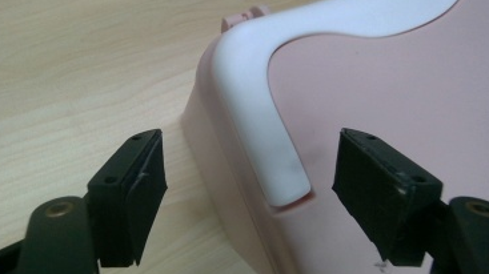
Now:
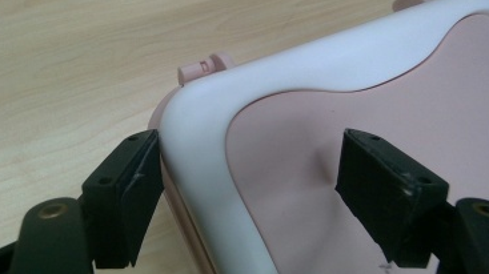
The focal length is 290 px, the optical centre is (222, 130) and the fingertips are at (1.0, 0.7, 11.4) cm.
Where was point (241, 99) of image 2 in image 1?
[280, 38]
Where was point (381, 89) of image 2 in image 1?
[402, 38]
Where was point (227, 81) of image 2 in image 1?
[267, 24]
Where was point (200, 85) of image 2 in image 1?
[244, 27]
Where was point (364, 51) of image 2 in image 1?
[387, 4]
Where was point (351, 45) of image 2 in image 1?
[375, 0]
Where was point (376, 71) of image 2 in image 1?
[398, 21]
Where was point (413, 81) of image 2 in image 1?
[433, 32]
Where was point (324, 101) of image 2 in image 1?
[350, 46]
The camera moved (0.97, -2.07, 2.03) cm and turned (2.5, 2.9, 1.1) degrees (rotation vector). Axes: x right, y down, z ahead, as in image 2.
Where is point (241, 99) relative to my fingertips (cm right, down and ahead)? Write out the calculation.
Same point in image 1: (280, 38)
Lens distortion: small
Corrected for the turn = (280, 38) rotated by (-2.5, -2.9, -1.1) degrees = (263, 52)
Shift in y = 52 − 99 = -47 px
Pixels from centre = 52 − 130 = -78 px
Depth = (focal length × move down − pixels from centre × move ahead) ÷ shift = (290 × (-2.07) − (-78) × 2.03) ÷ (-47) = (-600.3 − (-158.34)) ÷ (-47) = -441.96 ÷ (-47) = 9.4 cm
Right of the camera = (x − centre x) × depth ÷ focal length = (241 − 222) × 9.4 ÷ 290 = 0.6 cm
Down from the camera = (y − centre y) × depth ÷ focal length = (99 − 130) × 9.4 ÷ 290 = -1.0 cm
Offset = (right, down, depth) − fingertips = (0.6, -1.0, 9.4) − (1.0, 0.7, 11.4) = (-0.4, -1.7, -2.0) cm
If I closed now, would that point be between the fingertips? no
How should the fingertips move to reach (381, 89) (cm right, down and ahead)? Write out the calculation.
Same point in image 1: (402, 38)
Lens distortion: small
Corrected for the turn = (402, 38) rotated by (-2.5, -2.9, -1.1) degrees = (379, 51)
Shift in y = 51 − 89 = -38 px
Pixels from centre = 51 − 130 = -79 px
Depth = (focal length × move down − pixels from centre × move ahead) ÷ shift = (290 × (-2.07) − (-79) × 2.03) ÷ (-38) = (-600.3 − (-160.37)) ÷ (-38) = -439.93 ÷ (-38) = 11.6 cm
Right of the camera = (x − centre x) × depth ÷ focal length = (381 − 222) × 11.6 ÷ 290 = 6.4 cm
Down from the camera = (y − centre y) × depth ÷ focal length = (89 − 130) × 11.6 ÷ 290 = -1.6 cm
Offset = (right, down, depth) − fingertips = (6.4, -1.6, 11.6) − (1.0, 0.7, 11.4) = (5.4, -2.3, 0.2) cm
If I closed now, would that point be between the fingertips? no
